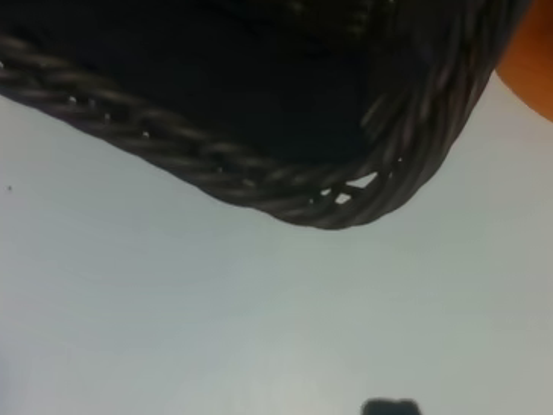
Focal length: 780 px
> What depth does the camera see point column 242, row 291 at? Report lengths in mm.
That's 284 mm.
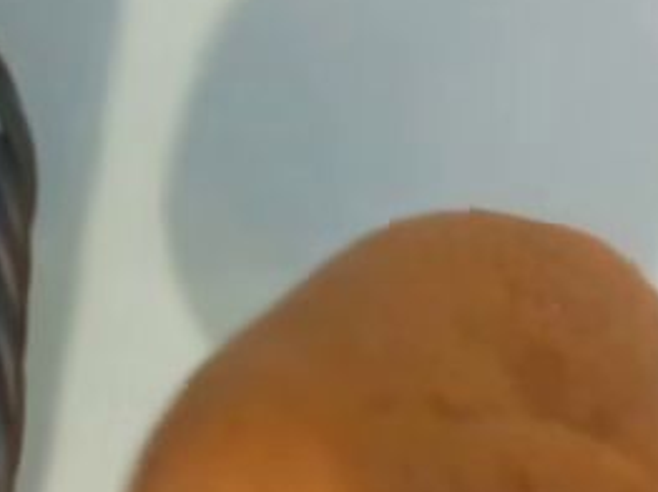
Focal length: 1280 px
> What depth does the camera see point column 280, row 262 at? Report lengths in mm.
That's 235 mm.
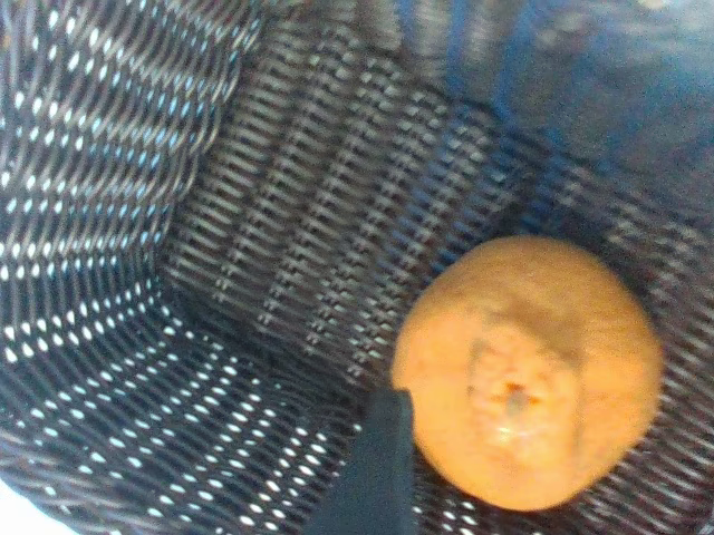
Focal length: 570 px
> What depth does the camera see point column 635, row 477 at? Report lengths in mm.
That's 222 mm.
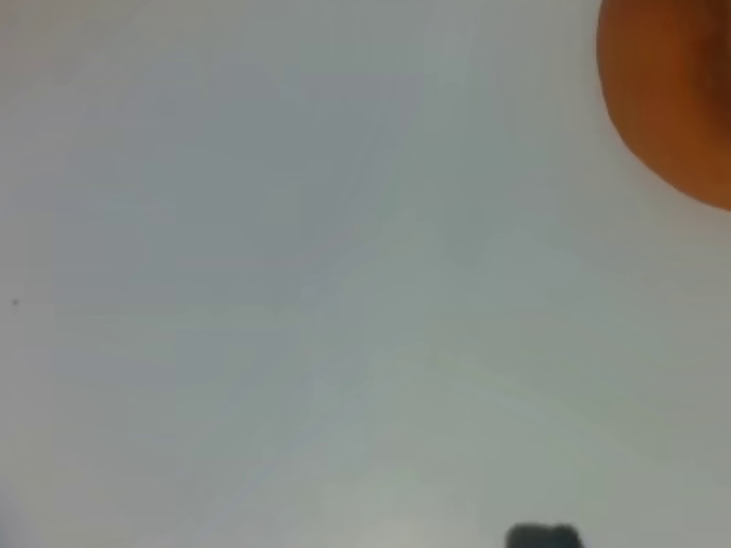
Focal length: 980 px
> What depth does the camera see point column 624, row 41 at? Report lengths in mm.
That's 235 mm.
